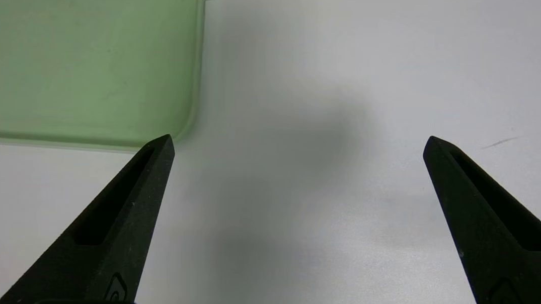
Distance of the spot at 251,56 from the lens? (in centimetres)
Around 22.8 centimetres.
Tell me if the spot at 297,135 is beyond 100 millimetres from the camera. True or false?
true
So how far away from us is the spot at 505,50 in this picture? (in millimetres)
The depth is 206 millimetres.
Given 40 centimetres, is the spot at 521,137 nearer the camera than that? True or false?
true
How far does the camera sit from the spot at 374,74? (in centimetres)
The spot at 374,74 sits about 21.7 centimetres away.
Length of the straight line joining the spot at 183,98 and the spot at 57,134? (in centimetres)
10.5 centimetres
